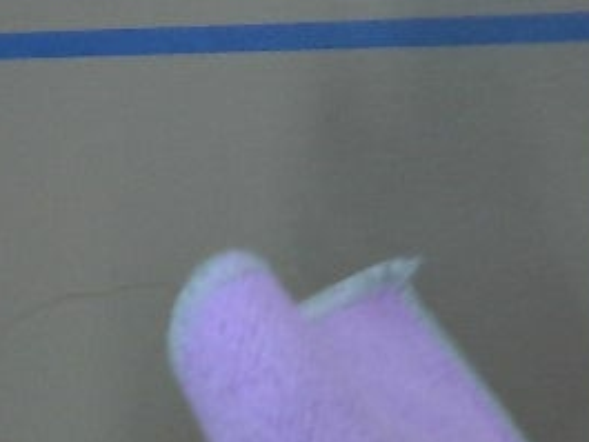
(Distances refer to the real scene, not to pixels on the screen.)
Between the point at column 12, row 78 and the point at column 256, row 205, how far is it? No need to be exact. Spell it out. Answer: Ten centimetres.
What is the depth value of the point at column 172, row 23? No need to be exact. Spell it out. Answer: Thirty-nine centimetres.
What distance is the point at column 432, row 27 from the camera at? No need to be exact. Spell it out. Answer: Thirty-seven centimetres.
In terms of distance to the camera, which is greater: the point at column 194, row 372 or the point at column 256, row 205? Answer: The point at column 256, row 205.
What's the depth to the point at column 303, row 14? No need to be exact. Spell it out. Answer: Thirty-eight centimetres.
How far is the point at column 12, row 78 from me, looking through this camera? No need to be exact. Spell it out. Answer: Forty centimetres.
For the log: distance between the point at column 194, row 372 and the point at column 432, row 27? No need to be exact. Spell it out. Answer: Twenty-one centimetres.
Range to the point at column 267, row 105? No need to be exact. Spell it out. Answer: Thirty-eight centimetres.
